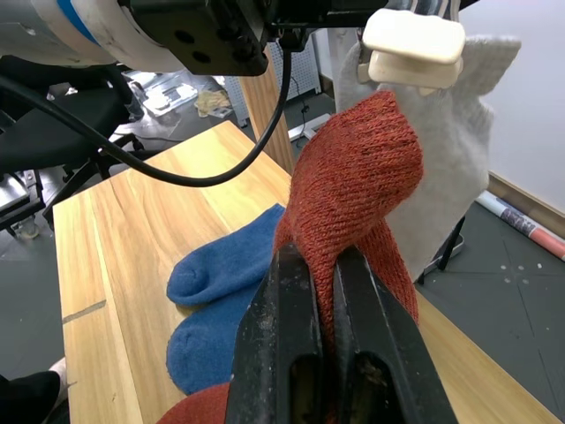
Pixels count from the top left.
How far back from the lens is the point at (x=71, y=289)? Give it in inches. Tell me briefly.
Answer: Roughly 14.4 inches from the viewpoint.
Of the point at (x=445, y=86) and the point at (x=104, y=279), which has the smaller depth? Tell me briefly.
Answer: The point at (x=445, y=86) sits closer.
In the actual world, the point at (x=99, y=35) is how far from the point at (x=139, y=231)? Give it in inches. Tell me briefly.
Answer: About 12.4 inches, straight-line.
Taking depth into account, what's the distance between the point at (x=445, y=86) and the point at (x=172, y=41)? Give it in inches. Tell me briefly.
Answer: roughly 3.4 inches
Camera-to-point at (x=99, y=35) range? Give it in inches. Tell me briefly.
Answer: I'd say 5.0 inches.
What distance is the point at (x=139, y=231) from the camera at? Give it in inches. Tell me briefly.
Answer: The point at (x=139, y=231) sits about 16.1 inches away.
